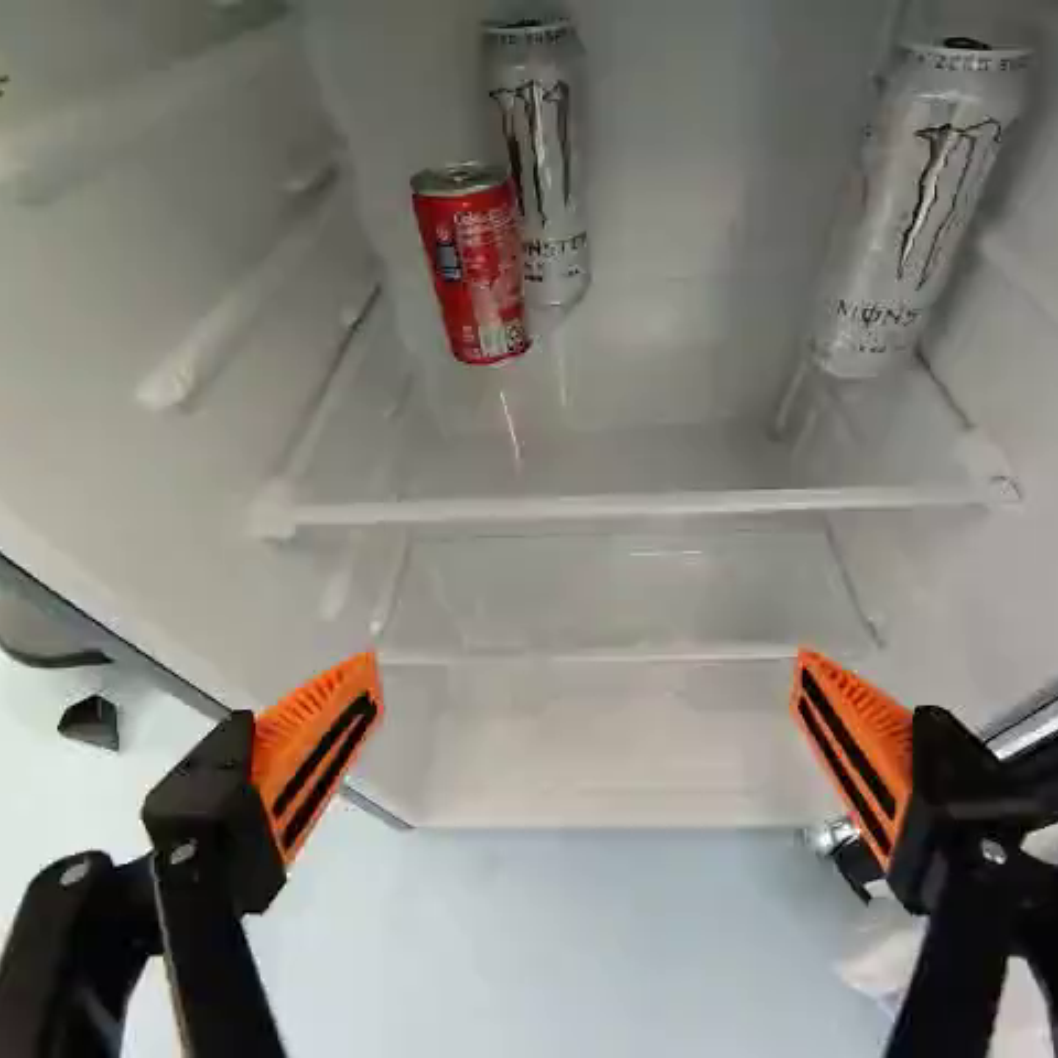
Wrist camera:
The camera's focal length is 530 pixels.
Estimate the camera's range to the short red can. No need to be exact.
298 mm
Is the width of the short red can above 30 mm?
Yes
